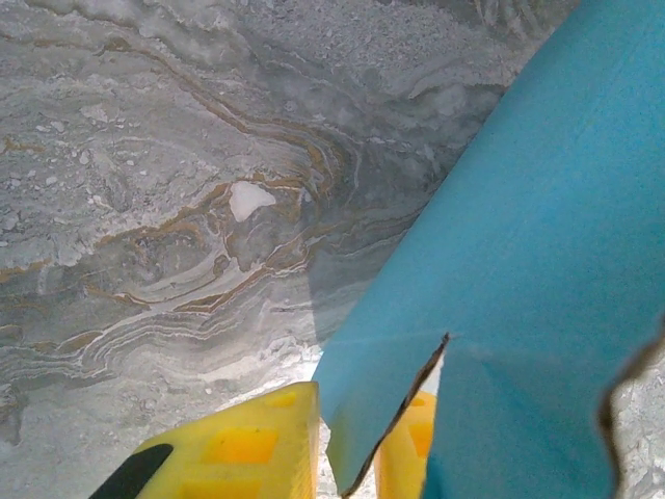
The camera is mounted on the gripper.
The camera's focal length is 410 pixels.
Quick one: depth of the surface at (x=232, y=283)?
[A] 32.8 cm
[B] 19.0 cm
B
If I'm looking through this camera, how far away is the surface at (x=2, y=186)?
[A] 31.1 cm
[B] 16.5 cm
B
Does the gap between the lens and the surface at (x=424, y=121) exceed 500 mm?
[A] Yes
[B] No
B
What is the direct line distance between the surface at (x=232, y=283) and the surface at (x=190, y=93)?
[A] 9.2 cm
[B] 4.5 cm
A
